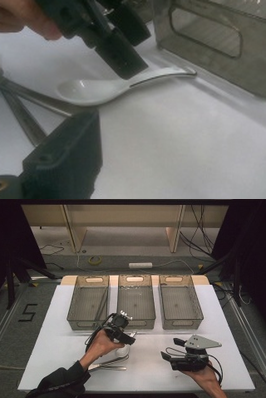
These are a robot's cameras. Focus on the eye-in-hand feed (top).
Estimate the camera's range to the surface at <118, 140>. approx. 23.2 cm
Depth order question: does the spoon seen at <108, 89> come after the surface at <251, 128> going away from the camera? Answer yes or no. yes
For my depth test, please say which of the surface at <19, 60> and the surface at <32, 172> is the farther object. the surface at <19, 60>
